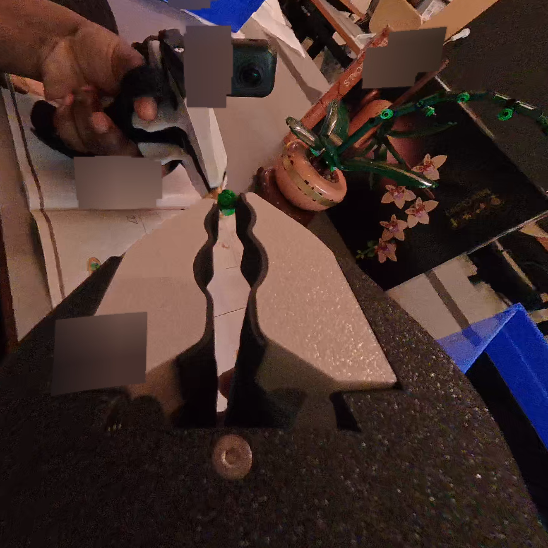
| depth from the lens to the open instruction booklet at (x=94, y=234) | 0.214 m |
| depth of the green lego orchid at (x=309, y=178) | 0.319 m |
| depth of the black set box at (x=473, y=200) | 0.356 m |
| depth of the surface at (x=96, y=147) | 0.201 m |
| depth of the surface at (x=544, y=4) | 0.410 m |
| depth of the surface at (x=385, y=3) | 1.781 m |
